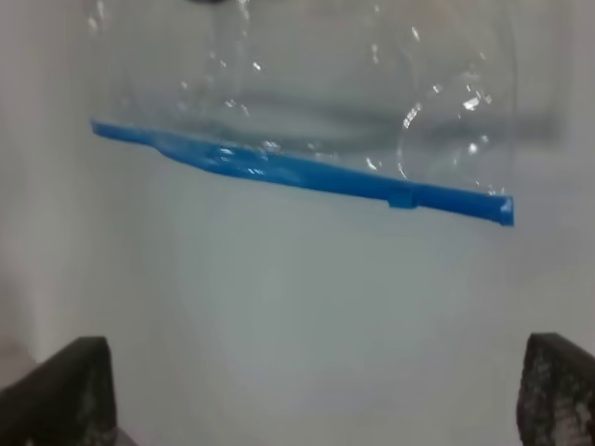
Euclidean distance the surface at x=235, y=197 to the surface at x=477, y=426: 18.7 centimetres
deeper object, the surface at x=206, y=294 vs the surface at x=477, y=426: the surface at x=206, y=294
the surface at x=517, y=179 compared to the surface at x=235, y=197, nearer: the surface at x=517, y=179
